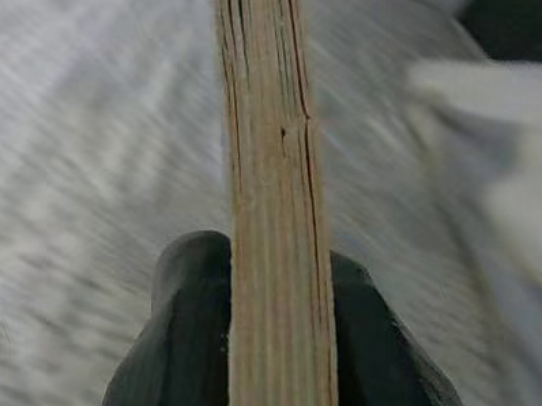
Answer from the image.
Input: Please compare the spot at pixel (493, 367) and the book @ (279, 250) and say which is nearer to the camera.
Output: The book @ (279, 250)
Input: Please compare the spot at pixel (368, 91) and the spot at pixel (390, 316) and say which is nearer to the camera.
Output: The spot at pixel (390, 316)
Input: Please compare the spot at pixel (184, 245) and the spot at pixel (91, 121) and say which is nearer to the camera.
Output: The spot at pixel (184, 245)
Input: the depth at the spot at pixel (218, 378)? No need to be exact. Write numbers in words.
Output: Six centimetres
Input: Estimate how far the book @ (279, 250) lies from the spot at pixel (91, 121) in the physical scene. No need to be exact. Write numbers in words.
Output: Thirty-nine centimetres
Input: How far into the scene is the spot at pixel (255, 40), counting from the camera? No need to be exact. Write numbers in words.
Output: Seven centimetres
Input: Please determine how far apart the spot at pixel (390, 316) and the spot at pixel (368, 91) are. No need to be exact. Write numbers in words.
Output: Sixty-nine centimetres
